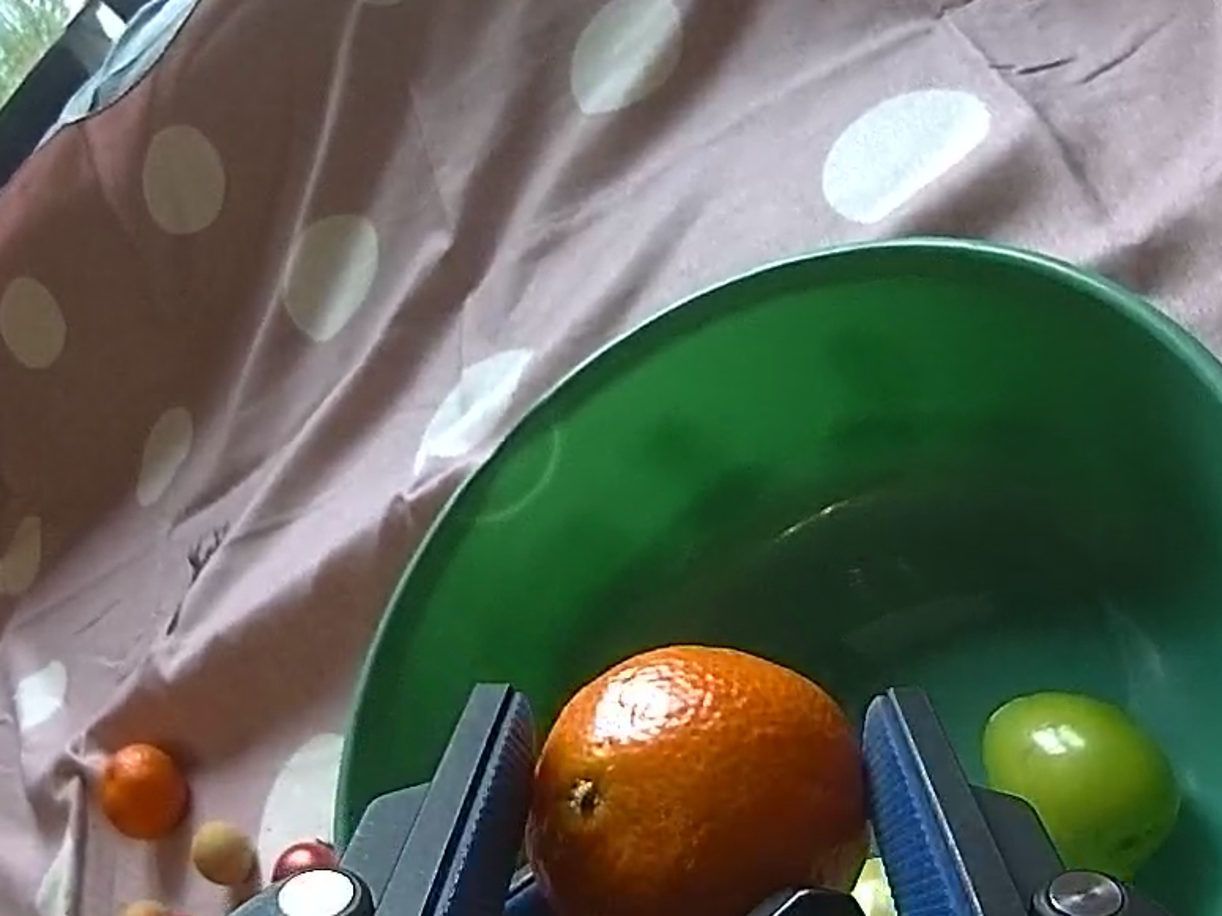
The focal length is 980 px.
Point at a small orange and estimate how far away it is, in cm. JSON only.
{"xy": [702, 779], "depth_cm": 10.8}
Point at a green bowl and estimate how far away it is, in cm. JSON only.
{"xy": [973, 473], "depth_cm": 24.0}
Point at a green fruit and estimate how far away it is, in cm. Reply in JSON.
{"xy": [1104, 787], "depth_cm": 16.9}
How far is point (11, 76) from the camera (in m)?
1.049
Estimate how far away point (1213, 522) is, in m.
0.170
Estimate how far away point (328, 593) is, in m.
0.352
